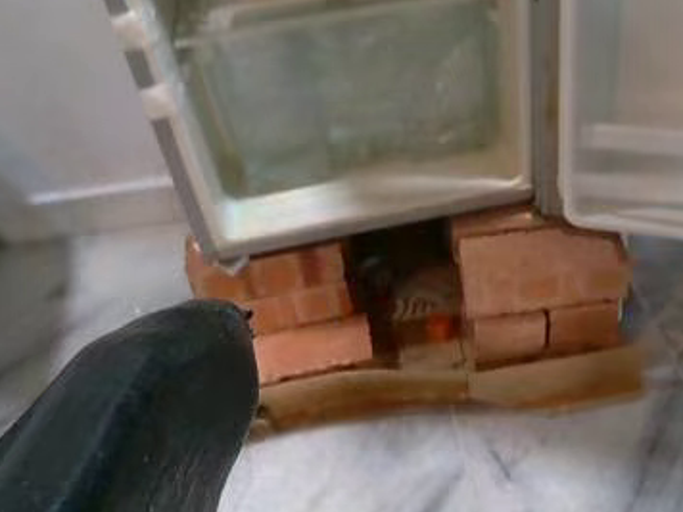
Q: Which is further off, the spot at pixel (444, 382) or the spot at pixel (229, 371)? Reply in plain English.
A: The spot at pixel (444, 382), I'd say.
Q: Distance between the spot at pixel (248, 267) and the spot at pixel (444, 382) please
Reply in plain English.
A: Roughly 29.3 centimetres in a straight line.
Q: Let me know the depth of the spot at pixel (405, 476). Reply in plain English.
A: It's roughly 94.9 centimetres from the lens.
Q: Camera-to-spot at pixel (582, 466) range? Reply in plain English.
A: The camera is 91.4 centimetres from the spot at pixel (582, 466).
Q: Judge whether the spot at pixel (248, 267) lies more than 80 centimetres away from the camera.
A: yes
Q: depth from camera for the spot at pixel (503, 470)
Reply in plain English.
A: 93.0 centimetres or so.
